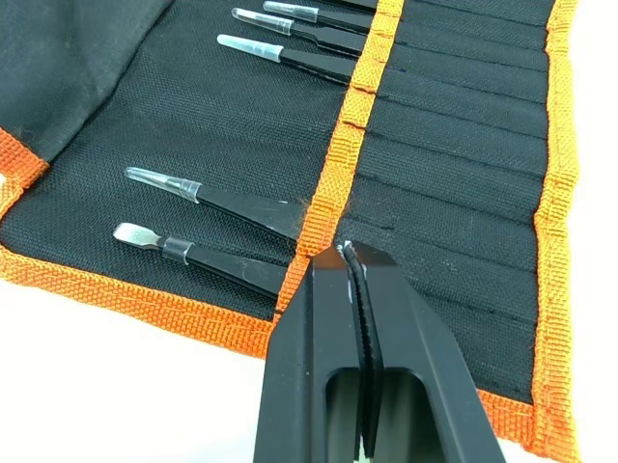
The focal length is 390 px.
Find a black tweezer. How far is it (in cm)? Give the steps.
Position in the image: (333, 68)
Endpoints: (240, 50), (352, 72)
Size in pixels = √((352 − 240)² + (72 − 50)²) = 114 px
Actual size ≈ 3.8 cm
Distance from the camera = focal length × actual size ÷ size in pixels = 390 × 3.8 ÷ 114 = 13.0 cm
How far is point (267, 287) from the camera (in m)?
0.09
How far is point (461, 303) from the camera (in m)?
0.09
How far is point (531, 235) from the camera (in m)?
0.10
